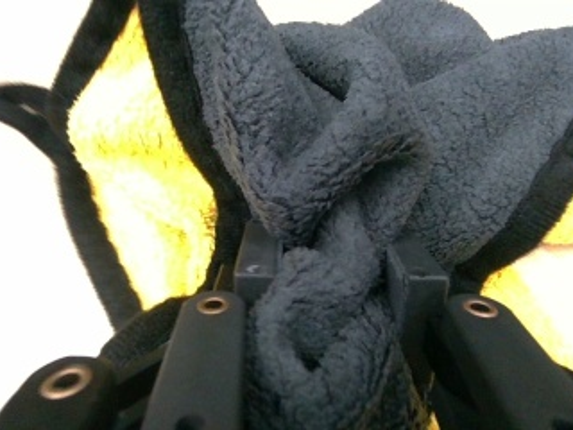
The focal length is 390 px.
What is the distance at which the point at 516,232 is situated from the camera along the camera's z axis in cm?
9.9

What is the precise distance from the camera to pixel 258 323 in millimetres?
69

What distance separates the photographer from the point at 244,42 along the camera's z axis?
0.262 ft

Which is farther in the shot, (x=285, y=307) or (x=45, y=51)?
(x=45, y=51)

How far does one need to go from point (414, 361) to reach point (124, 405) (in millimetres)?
52

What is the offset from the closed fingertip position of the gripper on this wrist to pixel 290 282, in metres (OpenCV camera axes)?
(-0.007, 0.006, -0.039)

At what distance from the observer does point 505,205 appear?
0.097 m

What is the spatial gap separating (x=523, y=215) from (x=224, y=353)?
0.082 meters

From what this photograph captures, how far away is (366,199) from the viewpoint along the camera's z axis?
8.4cm

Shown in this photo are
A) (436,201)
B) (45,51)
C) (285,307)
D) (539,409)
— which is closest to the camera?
(539,409)

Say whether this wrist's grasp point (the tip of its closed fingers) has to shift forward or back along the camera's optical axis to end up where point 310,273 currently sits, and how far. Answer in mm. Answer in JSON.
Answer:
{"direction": "back", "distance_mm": 37}

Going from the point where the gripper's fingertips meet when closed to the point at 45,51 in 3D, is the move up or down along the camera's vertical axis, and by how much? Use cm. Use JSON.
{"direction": "up", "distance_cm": 8.2}

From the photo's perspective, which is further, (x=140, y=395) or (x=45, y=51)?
(x=45, y=51)

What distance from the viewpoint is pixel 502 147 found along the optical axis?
10.1 centimetres

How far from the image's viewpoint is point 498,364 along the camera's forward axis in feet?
0.182

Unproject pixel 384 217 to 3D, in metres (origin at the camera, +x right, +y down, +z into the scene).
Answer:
(0.021, 0.001, 0.083)

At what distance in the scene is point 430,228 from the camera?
3.72 inches

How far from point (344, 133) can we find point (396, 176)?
0.016 m

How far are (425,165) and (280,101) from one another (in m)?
0.033

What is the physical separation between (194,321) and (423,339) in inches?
1.68

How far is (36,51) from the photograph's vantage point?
178 millimetres

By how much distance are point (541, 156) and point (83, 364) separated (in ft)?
0.365

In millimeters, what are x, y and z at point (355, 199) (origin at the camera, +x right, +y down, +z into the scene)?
(15, -3, 84)

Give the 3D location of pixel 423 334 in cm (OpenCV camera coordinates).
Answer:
(2.6, 2.3, 7.3)

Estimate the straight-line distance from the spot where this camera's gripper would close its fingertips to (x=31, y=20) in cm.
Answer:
18.2

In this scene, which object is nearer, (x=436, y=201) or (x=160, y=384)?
(x=160, y=384)

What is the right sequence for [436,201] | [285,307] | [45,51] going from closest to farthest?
[285,307]
[436,201]
[45,51]
